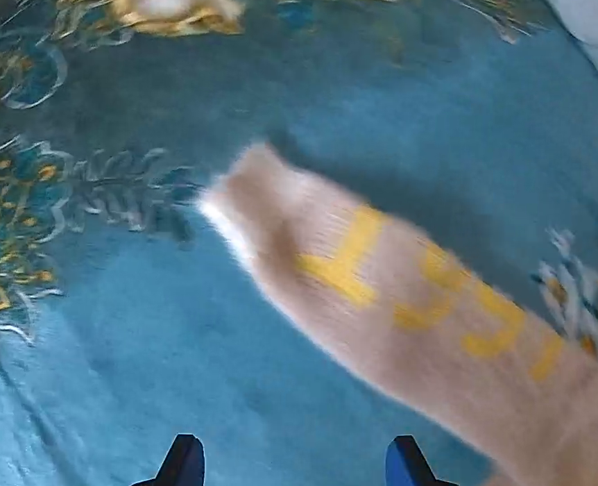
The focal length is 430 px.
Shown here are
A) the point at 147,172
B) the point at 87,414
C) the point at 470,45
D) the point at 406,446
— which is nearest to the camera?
the point at 406,446

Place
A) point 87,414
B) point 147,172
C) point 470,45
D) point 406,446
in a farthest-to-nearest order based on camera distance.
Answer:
point 470,45 > point 147,172 > point 87,414 > point 406,446

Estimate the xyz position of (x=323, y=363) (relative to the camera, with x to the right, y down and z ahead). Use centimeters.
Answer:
(1.7, 8.0, 27.5)

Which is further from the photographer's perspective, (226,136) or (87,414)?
(226,136)

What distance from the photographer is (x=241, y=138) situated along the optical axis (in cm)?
29.9

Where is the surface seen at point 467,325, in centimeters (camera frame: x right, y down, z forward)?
(11.7, 5.4, 27.4)

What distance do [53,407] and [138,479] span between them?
0.247 feet

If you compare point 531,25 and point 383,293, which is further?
point 531,25

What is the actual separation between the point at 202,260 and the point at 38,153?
0.498 feet

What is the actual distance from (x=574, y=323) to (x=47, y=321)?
1.414 feet

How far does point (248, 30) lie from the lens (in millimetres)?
322

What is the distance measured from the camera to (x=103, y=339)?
0.250 meters

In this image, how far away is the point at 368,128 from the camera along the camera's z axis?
32.1 centimetres

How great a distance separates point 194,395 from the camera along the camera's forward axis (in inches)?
10.00

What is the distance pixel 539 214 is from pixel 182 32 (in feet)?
1.113

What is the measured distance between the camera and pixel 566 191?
35.5 centimetres

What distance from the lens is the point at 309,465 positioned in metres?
0.257

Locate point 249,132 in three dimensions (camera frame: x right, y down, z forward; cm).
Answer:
(-3.5, -8.1, 30.2)

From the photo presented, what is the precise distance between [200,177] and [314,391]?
0.165 meters

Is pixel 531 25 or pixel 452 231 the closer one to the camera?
pixel 452 231

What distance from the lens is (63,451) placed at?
0.745 ft

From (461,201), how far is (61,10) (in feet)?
1.249

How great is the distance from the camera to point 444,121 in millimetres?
339
